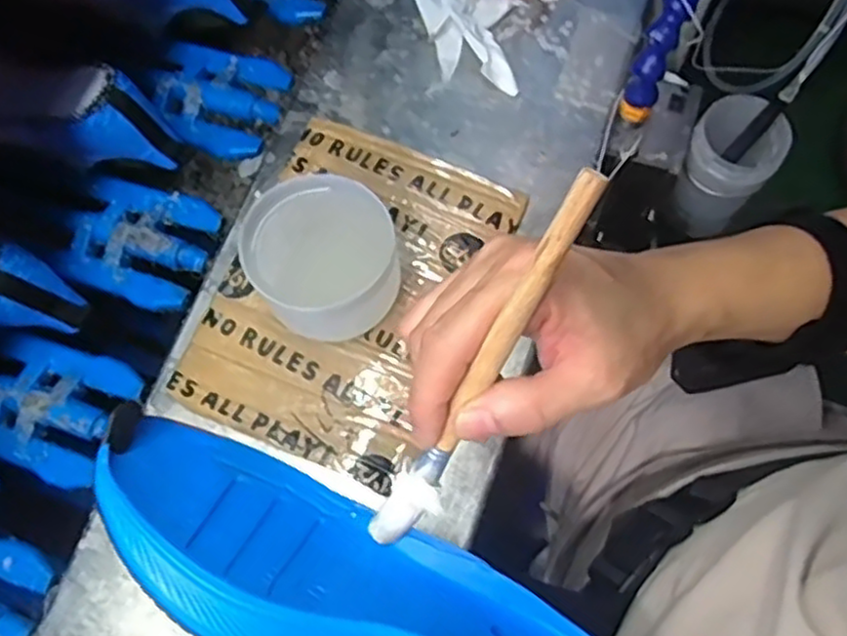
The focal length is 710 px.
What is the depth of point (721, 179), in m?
0.592
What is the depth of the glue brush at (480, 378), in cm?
27.4
